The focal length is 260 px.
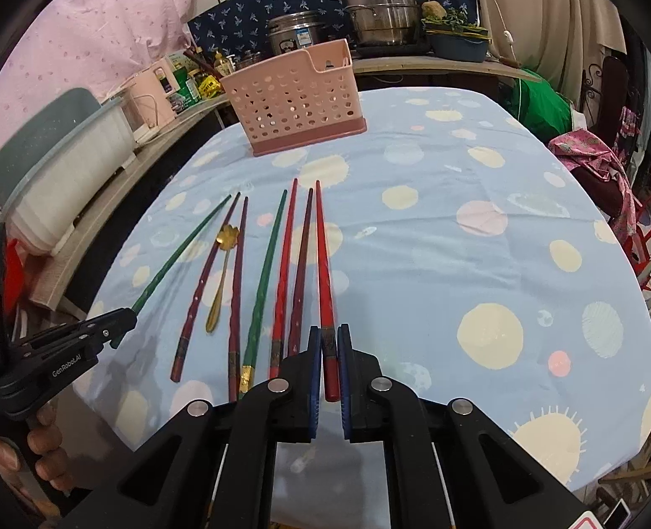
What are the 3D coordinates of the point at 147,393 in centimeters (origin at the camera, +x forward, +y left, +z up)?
(17.2, 16.1, -11.4)

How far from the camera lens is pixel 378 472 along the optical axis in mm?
108

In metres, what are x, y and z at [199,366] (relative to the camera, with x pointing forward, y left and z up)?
(0.179, 0.101, -0.081)

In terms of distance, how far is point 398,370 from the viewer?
14.4cm

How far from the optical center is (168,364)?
18.7 cm

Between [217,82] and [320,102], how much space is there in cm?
95.8

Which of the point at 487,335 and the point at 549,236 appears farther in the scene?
the point at 549,236

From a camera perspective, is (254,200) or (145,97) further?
(145,97)

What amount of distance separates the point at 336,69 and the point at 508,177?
0.252m

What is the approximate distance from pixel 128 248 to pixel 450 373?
1.510 feet

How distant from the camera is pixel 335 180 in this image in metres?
0.280

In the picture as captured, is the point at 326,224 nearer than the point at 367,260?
No

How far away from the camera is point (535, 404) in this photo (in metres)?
0.101

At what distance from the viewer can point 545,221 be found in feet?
0.575

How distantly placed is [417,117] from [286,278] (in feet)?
1.097

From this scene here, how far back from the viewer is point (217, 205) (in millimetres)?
321

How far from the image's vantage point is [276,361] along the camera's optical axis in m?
0.163

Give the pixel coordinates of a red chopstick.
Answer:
[324, 261]
